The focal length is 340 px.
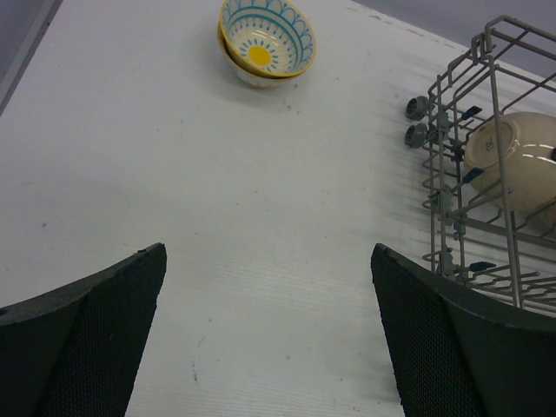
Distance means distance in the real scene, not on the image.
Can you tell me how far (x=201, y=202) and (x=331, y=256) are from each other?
16.5 cm

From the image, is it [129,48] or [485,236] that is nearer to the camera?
[129,48]

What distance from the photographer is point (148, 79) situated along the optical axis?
1.350 feet

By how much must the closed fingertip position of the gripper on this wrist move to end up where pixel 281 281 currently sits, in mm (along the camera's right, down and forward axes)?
(6, 55, 232)

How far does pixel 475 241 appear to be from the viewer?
1.532 feet

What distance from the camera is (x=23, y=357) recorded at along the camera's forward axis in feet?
0.22

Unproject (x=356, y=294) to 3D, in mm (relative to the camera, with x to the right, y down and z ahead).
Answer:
(86, 98, 400)

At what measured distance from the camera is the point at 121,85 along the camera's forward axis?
15.69 inches

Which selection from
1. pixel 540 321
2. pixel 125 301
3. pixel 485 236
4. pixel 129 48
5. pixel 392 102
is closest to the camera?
pixel 540 321

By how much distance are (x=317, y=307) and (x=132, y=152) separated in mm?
271

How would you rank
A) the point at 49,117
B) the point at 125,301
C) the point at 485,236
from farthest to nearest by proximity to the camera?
the point at 485,236 → the point at 49,117 → the point at 125,301

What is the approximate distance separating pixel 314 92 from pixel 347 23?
0.15 metres

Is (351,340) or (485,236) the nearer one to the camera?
(351,340)

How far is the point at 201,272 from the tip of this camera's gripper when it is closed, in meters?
0.23

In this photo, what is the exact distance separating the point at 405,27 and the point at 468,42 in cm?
13.4

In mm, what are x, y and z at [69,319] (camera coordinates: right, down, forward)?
(-53, 27, 83)

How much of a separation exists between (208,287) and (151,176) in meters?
0.14

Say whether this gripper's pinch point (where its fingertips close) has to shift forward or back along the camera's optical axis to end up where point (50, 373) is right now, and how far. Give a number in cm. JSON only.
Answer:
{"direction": "back", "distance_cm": 7.2}

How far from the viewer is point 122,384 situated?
11.0cm

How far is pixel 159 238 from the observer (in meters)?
0.36

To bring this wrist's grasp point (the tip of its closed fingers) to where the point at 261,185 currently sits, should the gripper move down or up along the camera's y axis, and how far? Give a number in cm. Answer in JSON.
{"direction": "up", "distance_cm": 5.6}

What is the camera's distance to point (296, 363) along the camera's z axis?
35.7 cm

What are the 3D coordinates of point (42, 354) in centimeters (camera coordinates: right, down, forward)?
(-5.3, 3.2, 7.4)

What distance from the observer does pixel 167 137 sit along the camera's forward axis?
39.6cm

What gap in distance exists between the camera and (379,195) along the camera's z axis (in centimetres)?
45.2

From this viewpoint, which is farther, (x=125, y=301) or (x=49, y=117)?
(x=49, y=117)

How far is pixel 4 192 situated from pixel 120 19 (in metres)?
0.25
